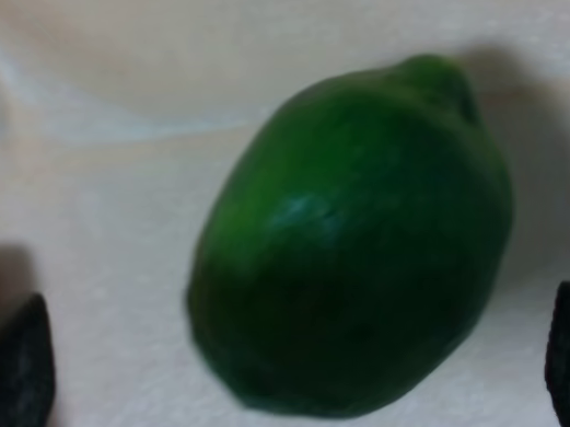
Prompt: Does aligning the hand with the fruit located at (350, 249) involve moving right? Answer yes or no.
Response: Yes

